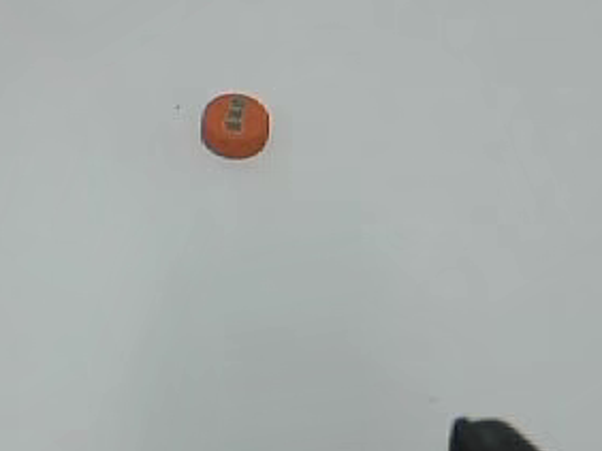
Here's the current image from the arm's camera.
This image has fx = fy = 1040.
Input: Looking at this photo, what's the depth of the orange cap near x=235, y=125 in millimeters?
Output: about 442 mm
Input: How wide is the orange cap near x=235, y=125, for grasping purposes in millimeters?
Output: about 28 mm
